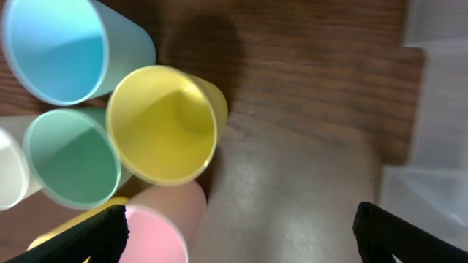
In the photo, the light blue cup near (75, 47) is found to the left of the gripper.
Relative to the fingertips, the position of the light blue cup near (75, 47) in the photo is higher.
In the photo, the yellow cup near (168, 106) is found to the left of the gripper.
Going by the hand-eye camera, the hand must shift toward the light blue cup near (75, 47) up.
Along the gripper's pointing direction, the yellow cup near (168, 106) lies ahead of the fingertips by 5 in.
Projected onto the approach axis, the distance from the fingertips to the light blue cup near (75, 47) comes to 5 in.
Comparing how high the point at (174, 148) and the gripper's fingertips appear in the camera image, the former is higher.
